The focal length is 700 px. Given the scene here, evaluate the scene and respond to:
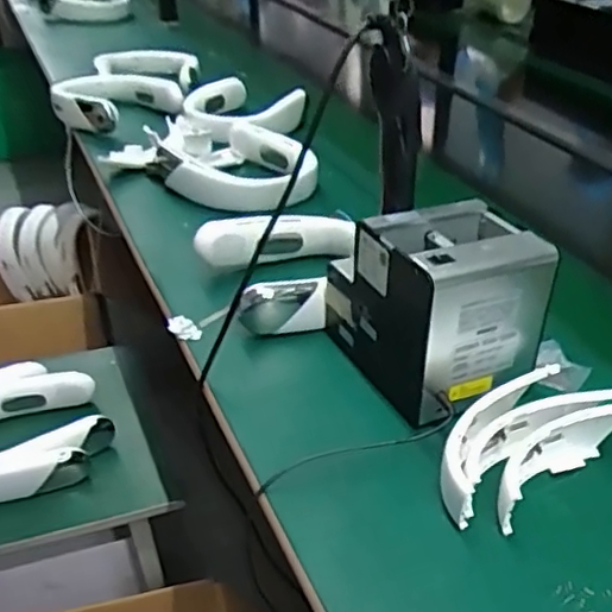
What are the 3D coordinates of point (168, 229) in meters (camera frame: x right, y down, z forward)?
(-0.176, -0.088, 0.980)

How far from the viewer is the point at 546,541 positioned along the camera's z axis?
482 mm

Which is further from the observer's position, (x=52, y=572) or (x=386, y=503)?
(x=52, y=572)

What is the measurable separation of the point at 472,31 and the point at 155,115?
4.796 feet

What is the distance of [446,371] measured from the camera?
0.588 meters

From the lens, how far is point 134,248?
93.3cm

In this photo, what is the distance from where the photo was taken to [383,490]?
1.754 ft

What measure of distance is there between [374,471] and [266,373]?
21.0 cm

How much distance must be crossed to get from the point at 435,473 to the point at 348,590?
0.117m

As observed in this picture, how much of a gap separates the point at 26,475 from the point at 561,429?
2.188ft

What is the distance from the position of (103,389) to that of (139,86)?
1.992ft

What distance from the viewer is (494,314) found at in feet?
1.899

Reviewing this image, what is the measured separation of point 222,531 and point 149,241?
0.665m

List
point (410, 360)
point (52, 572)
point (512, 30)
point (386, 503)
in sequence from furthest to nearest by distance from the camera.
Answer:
point (512, 30) > point (52, 572) > point (410, 360) > point (386, 503)

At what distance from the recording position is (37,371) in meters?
1.061

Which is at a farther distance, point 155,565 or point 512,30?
point 512,30

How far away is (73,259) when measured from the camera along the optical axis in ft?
5.850

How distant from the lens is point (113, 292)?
1.546 metres

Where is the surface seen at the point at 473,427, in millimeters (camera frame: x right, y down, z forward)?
(139, 101, 562)

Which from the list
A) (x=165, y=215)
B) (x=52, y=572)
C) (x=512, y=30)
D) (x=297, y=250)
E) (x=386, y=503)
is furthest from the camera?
(x=512, y=30)

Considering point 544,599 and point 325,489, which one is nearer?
point 544,599

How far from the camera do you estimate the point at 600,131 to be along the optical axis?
5.801 feet

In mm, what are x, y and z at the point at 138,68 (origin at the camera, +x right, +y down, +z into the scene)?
(-329, -455, 1593)
